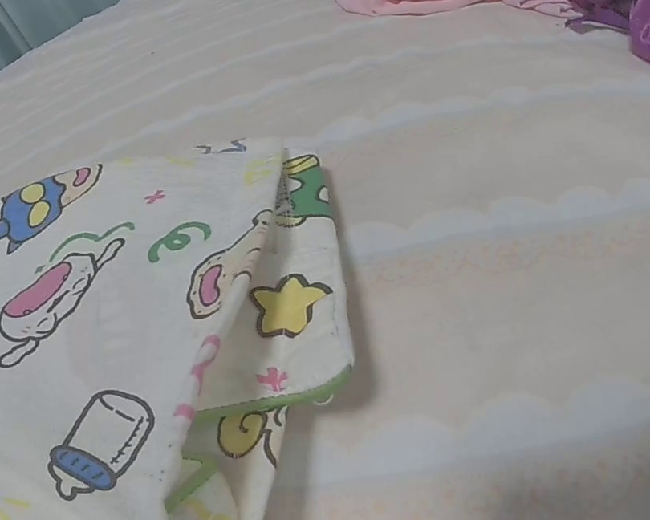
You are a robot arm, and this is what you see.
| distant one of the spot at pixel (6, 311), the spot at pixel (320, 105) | The spot at pixel (320, 105) |
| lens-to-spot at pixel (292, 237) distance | 13.2 centimeters |
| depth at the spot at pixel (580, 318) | 12.2 centimeters |
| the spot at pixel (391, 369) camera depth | 11.9 centimeters |
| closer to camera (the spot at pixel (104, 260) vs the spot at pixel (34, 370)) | The spot at pixel (34, 370) |
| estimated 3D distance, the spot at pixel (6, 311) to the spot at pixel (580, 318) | 19.0 centimeters |
